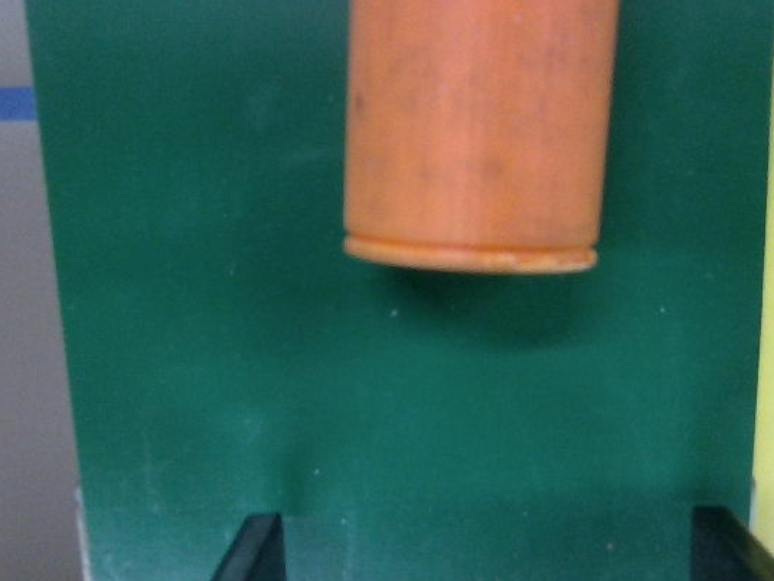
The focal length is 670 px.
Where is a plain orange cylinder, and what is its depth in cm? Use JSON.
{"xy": [483, 38], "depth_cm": 10.7}
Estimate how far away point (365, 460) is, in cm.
15.0
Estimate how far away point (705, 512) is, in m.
0.139
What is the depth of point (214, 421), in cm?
14.7
